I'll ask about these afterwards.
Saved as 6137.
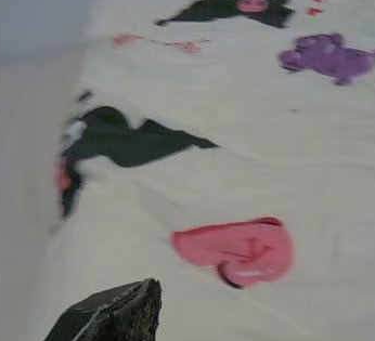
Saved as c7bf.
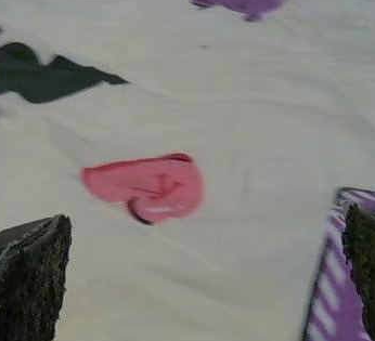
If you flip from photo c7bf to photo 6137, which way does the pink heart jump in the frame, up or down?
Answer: down
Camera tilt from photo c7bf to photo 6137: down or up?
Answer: up
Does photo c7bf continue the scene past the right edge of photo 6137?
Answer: yes
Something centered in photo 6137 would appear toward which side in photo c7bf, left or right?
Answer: left
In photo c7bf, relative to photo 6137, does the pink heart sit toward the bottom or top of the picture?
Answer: top
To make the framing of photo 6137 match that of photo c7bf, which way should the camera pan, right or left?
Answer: right
